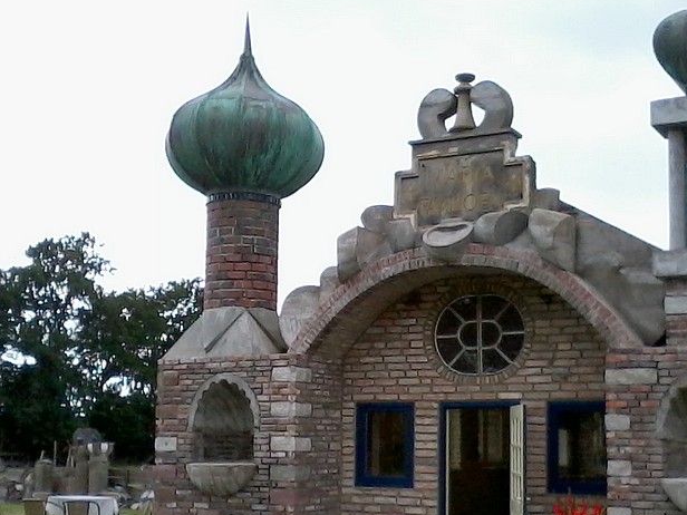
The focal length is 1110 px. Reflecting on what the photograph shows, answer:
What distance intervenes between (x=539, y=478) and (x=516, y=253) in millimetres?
2277

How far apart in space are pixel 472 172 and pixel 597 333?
1.99 meters

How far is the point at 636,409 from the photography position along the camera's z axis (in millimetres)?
9720

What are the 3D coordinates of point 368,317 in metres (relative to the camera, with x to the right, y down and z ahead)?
(0.27, 0.63, 11.81)

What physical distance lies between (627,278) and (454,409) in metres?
2.45

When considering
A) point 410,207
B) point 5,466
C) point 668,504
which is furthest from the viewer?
point 5,466

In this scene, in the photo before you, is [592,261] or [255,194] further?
[255,194]

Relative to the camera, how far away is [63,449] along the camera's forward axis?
129 ft

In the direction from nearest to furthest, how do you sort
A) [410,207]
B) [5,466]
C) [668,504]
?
[668,504] → [410,207] → [5,466]

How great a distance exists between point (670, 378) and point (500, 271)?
2107mm

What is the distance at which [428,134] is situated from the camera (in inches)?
444

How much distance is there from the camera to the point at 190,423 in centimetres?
1211

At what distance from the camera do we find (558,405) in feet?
35.4

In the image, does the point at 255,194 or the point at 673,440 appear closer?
the point at 673,440

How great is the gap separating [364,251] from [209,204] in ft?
9.09

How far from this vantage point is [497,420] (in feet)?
47.3

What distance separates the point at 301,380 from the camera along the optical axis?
11.5 metres

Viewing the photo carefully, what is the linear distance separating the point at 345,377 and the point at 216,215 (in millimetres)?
2561

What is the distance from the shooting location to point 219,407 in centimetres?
1240

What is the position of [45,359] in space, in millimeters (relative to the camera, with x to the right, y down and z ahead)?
(-10707, 3674, 40152)

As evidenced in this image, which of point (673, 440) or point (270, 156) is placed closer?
point (673, 440)

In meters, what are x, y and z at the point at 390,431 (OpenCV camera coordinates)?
(0.52, 1.90, 12.06)

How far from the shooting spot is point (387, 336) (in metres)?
11.9
